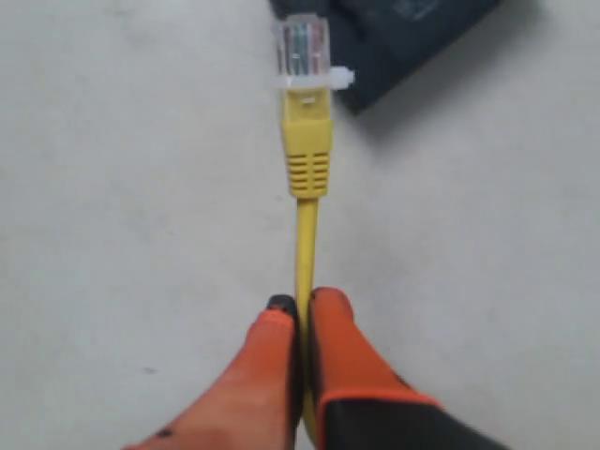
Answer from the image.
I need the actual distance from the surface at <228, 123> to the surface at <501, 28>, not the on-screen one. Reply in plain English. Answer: 11.0 cm
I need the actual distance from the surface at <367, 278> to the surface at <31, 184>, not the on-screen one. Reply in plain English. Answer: 14.0 cm
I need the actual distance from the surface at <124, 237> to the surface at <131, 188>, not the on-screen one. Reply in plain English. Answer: 2.0 cm
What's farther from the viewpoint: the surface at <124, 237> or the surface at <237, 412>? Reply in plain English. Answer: It would be the surface at <124, 237>.
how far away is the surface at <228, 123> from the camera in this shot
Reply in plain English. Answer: 18.3 cm or so.
